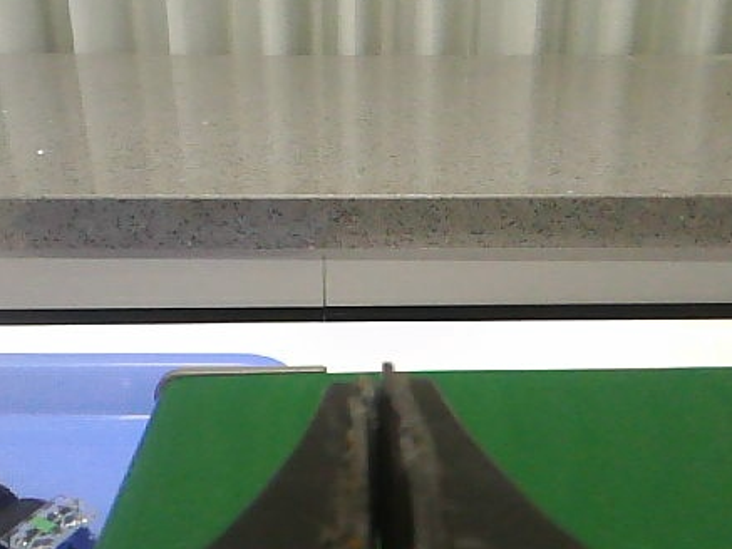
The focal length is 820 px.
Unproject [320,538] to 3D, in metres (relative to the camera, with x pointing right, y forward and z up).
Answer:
(-0.004, 0.073, -0.023)

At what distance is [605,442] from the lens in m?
0.34

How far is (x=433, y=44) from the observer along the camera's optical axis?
1080 mm

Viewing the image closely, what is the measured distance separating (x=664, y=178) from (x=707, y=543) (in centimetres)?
35.6

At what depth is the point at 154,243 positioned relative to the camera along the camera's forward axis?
572 millimetres

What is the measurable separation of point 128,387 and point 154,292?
0.13 m

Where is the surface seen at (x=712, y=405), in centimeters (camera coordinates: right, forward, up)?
(15.3, 36.6, -5.8)

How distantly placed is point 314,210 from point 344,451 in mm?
475

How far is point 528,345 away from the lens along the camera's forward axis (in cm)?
56.1

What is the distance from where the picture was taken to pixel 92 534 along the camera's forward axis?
1.195 feet

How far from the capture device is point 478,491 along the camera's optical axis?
3.18 inches

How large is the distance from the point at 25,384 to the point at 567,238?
1.175 feet

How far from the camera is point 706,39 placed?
1050 millimetres

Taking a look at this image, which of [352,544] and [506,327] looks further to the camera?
[506,327]

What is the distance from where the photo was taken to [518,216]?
0.56 meters

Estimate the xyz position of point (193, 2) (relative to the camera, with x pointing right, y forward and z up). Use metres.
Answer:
(-0.228, 1.083, 0.361)

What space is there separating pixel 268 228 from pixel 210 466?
10.24 inches

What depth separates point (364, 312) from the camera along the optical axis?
605 millimetres

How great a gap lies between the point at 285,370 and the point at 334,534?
322 millimetres

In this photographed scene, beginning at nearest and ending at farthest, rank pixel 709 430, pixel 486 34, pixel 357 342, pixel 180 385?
pixel 709 430, pixel 180 385, pixel 357 342, pixel 486 34

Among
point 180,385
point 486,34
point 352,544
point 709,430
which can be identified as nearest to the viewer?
point 352,544

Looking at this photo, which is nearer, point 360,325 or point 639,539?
point 639,539

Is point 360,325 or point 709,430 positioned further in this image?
point 360,325
